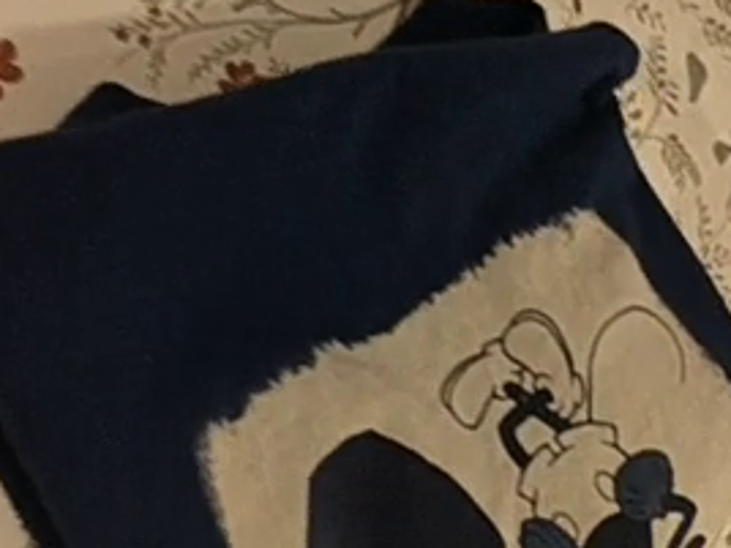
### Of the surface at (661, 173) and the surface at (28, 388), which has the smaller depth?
The surface at (28, 388)

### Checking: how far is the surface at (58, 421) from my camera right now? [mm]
176 mm

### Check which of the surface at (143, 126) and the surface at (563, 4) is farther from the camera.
The surface at (563, 4)

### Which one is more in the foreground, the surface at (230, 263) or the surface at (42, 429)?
The surface at (42, 429)

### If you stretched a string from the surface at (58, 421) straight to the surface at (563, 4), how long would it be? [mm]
275 mm

